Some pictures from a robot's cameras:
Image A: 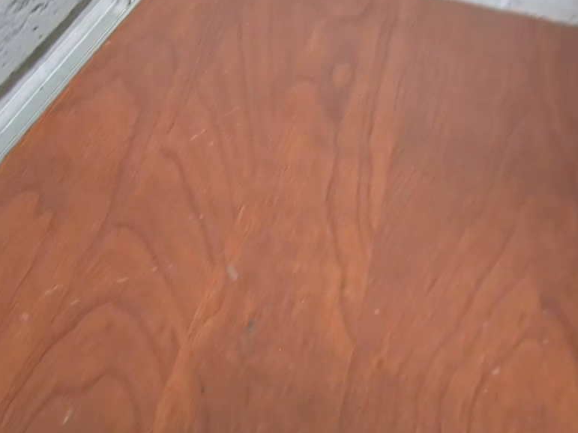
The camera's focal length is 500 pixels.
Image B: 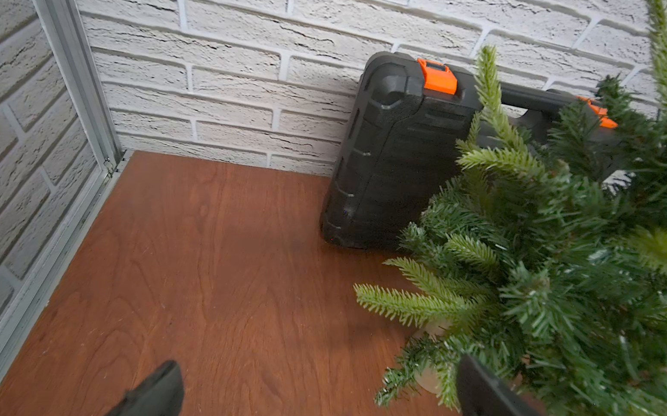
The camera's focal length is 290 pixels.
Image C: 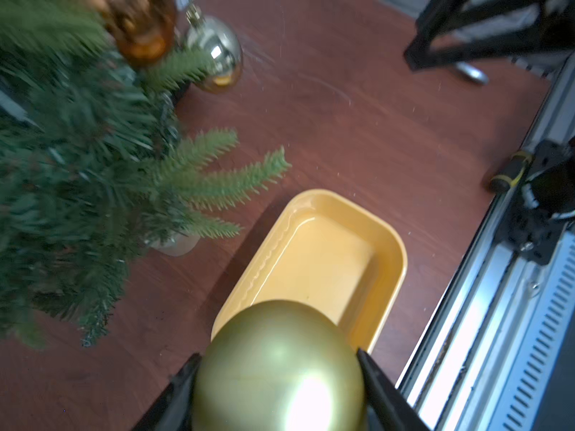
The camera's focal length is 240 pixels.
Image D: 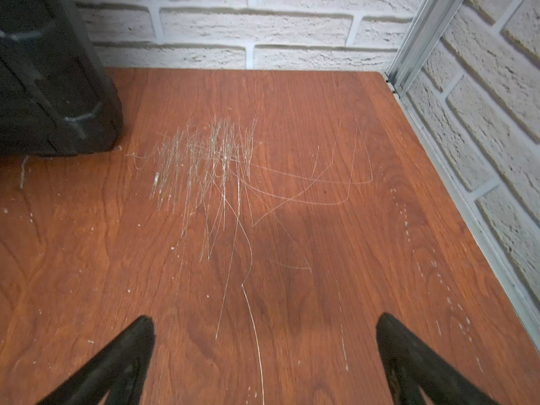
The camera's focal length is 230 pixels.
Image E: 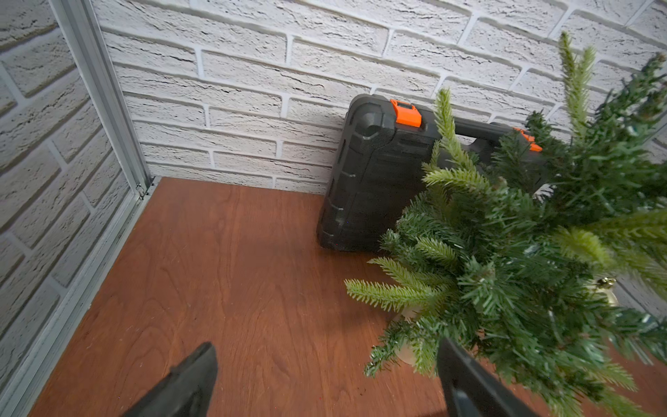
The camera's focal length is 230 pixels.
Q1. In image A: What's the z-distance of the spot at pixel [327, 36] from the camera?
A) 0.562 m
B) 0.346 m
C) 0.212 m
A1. B

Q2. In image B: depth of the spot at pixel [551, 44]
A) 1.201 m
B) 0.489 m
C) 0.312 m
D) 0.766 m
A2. B

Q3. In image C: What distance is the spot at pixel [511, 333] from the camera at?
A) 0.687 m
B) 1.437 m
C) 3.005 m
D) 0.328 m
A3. D

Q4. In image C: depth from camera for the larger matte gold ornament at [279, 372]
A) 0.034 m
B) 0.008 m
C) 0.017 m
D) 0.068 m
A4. D

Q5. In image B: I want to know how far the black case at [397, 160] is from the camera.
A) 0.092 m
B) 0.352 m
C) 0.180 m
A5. B

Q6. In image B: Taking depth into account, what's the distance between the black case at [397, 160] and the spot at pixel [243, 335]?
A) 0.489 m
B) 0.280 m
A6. B

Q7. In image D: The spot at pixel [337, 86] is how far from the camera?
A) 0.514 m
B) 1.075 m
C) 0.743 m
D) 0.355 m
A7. D

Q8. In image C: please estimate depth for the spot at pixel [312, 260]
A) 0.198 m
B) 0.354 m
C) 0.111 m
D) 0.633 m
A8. B

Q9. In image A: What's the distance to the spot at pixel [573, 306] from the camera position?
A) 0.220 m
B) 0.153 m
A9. A

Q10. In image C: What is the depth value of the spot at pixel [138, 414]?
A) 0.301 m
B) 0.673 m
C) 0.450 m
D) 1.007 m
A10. A

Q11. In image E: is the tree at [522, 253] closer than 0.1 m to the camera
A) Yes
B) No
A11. B

